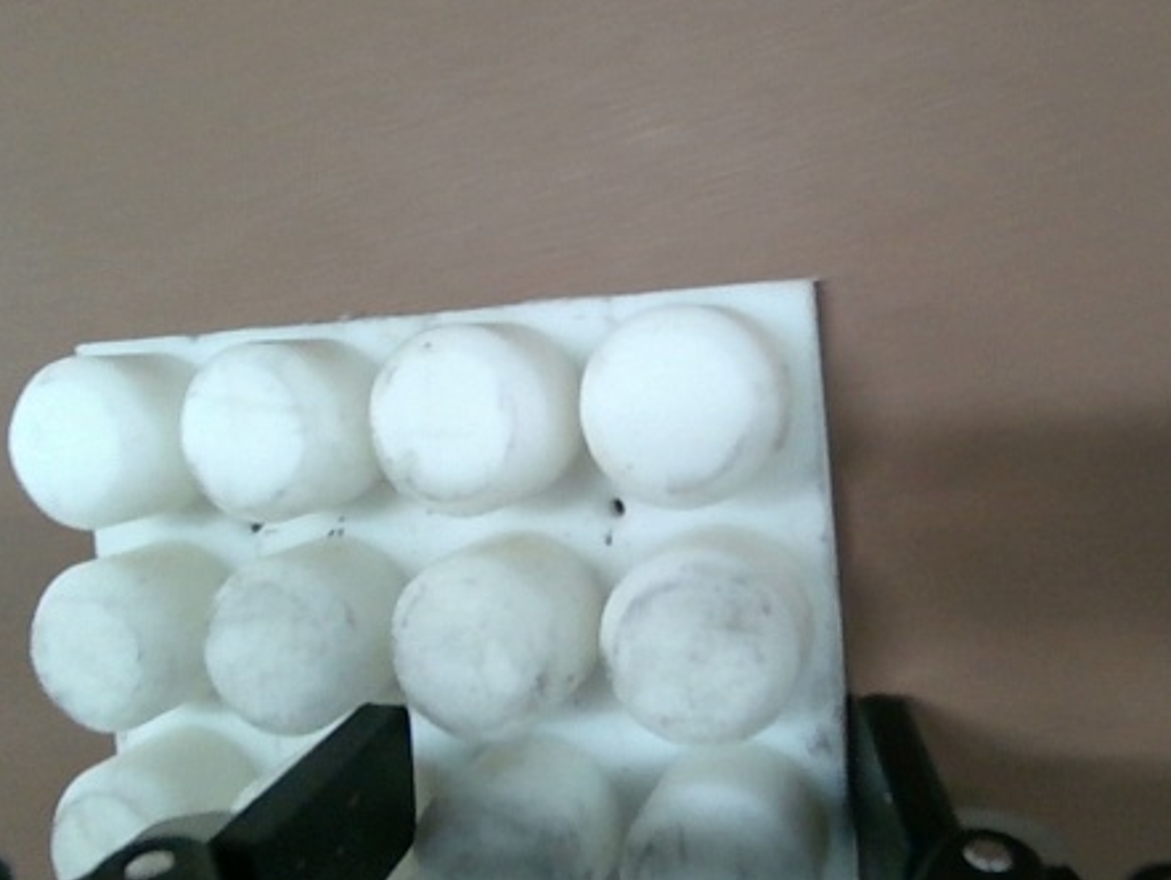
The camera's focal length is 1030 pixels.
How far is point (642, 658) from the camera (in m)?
0.14
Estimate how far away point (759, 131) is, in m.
0.15
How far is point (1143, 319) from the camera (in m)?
0.14
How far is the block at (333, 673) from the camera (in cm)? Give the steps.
True span ≈ 12.0 cm
Endpoints: (51, 696), (838, 633)
Apparent span = √((838 - 51)² + (696 - 633)²) = 790 px
Distance from the camera = focal length · true span / apparent span = 1030 · 12.0 / 790 = 15.6 cm
